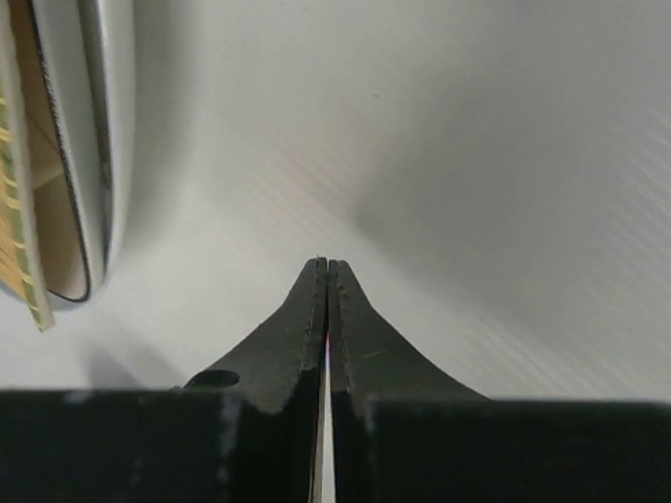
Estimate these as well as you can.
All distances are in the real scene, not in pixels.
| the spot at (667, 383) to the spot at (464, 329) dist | 57 mm |
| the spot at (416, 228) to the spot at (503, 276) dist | 30 mm |
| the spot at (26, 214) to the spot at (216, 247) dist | 68 mm |
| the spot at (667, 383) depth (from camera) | 145 mm |
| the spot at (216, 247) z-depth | 211 mm |
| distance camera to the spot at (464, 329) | 171 mm |
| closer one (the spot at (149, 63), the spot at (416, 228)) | The spot at (416, 228) |
